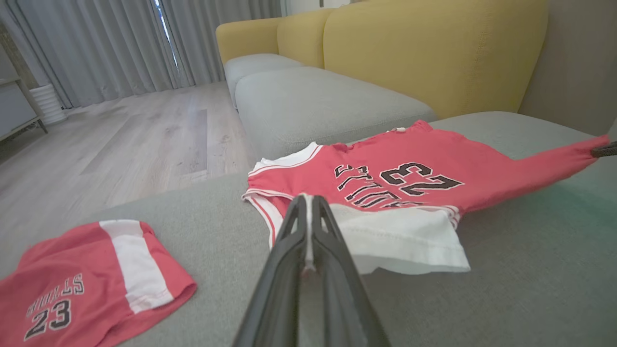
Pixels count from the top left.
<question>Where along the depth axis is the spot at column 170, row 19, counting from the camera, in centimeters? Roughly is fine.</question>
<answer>273cm.</answer>
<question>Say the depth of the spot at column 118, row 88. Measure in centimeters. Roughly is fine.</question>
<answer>289cm.</answer>
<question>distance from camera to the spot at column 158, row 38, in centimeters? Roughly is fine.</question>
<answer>279cm.</answer>
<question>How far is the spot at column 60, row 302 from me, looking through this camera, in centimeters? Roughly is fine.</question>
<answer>22cm.</answer>
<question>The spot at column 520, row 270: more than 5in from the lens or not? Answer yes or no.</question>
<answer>Yes.</answer>
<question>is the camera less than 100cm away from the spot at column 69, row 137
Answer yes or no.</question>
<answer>No.</answer>
